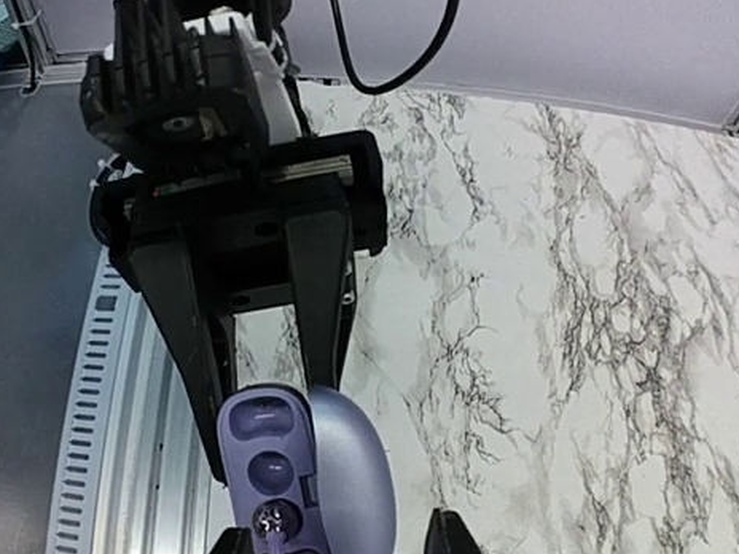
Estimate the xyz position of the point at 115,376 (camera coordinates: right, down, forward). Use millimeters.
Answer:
(-206, 82, 410)

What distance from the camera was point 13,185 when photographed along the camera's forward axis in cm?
49.3

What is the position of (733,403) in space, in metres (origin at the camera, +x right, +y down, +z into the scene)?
(0.367, 0.125, 0.459)

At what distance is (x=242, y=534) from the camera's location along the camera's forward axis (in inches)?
3.39

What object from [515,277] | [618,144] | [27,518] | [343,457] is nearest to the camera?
[343,457]

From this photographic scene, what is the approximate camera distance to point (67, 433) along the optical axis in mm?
381

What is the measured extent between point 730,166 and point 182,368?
2.470ft

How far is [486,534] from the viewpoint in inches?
15.05

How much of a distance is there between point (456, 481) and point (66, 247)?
0.406m

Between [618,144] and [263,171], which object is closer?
[263,171]

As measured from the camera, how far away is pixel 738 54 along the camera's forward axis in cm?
63.6

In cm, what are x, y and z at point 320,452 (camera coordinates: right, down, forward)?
(-1.1, 4.3, 12.8)

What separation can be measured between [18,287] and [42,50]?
1.113 ft

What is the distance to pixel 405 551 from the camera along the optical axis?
370mm

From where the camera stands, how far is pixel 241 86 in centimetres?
10.2

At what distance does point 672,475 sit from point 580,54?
20.42 inches

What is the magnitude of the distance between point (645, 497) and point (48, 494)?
0.491 meters

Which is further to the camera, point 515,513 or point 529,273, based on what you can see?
point 529,273

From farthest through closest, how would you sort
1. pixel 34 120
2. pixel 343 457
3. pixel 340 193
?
1. pixel 34 120
2. pixel 340 193
3. pixel 343 457

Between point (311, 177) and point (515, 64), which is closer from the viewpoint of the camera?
point (311, 177)

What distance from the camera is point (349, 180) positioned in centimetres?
18.3

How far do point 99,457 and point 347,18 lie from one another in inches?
20.93

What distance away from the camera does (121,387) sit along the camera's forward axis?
40.6cm
